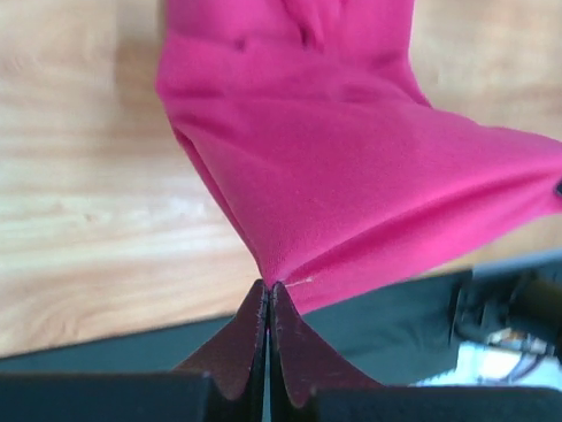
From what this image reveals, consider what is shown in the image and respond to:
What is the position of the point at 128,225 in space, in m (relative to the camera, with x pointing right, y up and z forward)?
(-0.094, -0.009, 0.273)

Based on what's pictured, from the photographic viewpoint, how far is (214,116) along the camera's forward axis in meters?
0.227

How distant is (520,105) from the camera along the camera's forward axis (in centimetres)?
41.4

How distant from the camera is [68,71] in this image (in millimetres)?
238

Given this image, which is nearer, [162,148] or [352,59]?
[162,148]

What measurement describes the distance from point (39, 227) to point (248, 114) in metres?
0.135

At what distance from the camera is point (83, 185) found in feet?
0.837

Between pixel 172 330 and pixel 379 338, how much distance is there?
0.192m

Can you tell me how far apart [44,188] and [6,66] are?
0.064 m

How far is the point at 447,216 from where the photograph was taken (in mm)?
181

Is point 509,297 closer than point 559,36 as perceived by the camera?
No

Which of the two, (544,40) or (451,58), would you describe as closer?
(451,58)

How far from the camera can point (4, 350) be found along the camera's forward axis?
0.255 meters

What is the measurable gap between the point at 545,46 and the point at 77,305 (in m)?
0.438

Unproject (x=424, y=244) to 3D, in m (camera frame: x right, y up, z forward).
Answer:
(0.056, -0.013, 0.176)

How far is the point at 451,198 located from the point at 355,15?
0.177 meters

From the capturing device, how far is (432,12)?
342 mm

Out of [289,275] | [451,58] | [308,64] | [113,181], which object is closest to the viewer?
[289,275]

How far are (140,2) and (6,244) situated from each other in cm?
15.2

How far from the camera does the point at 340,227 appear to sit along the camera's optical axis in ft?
0.505

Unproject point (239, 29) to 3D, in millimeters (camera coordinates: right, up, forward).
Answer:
(-24, 106, 266)

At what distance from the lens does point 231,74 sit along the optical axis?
0.845 feet

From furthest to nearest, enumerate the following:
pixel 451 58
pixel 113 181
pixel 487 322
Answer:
pixel 487 322 > pixel 451 58 > pixel 113 181
